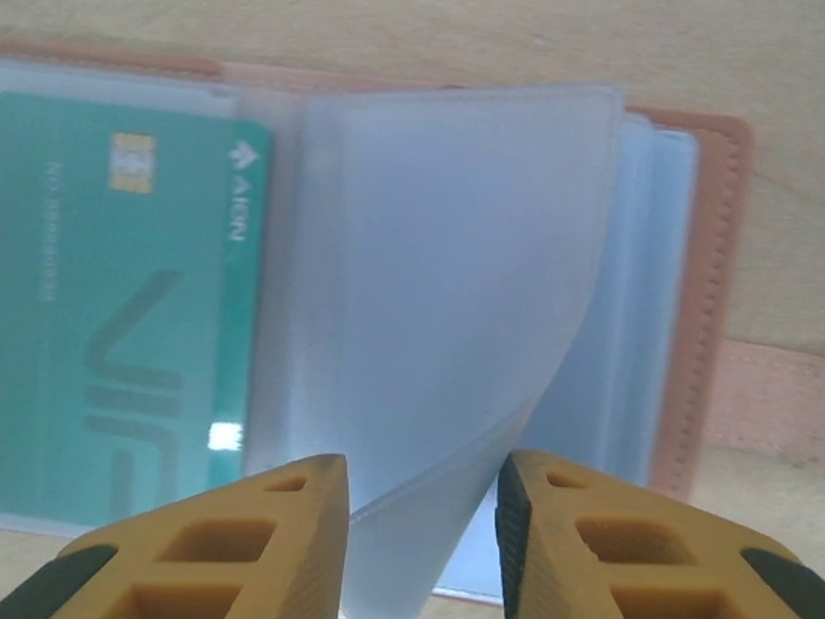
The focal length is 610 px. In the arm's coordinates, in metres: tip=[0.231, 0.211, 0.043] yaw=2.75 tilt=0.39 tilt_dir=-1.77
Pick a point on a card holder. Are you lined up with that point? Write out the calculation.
Card holder: pixel (712, 281)
Where the gripper would land: (428, 478)
Gap right in the picture ≈ 0.053 m
Gap up in the picture ≈ 0.028 m
Picture right, in the arm's axes = (cos(yaw), sin(yaw)) = (cos(2.75), sin(2.75)) = (-0.924, 0.382)
Picture up, in the arm's axes = (-sin(yaw), cos(yaw)) = (-0.382, -0.924)
Move = gap right × picture right + gap up × picture up = 0.053 × (-0.924, 0.382) + 0.028 × (-0.382, -0.924) = (-0.060, -0.006) m
New position = tip + move = (0.231, 0.211) + (-0.060, -0.006) = (0.171, 0.205) m
Length of the move = √((-0.060)² + (-0.006)²) = 0.060 m
Lined up (within 0.02 m)? 0.060 ≥ 0.02, so no
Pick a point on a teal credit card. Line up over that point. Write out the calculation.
Teal credit card: pixel (112, 327)
Where the gripper would land: (428, 478)
Gap right in the picture ≈ -0.064 m
Gap up in the picture ≈ 0.019 m
Picture right, in the arm's axes = (cos(yaw), sin(yaw)) = (cos(2.75), sin(2.75)) = (-0.924, 0.382)
Picture up, in the arm's axes = (-sin(yaw), cos(yaw)) = (-0.382, -0.924)
Move = gap right × picture right + gap up × picture up = -0.064 × (-0.924, 0.382) + 0.019 × (-0.382, -0.924) = (0.052, -0.042) m
New position = tip + move = (0.231, 0.211) + (0.052, -0.042) = (0.283, 0.169) m
Length of the move = √(0.052² + (-0.042)²) = 0.067 m
Lined up before the move (within 0.02 m)? 0.067 ≥ 0.02, so no
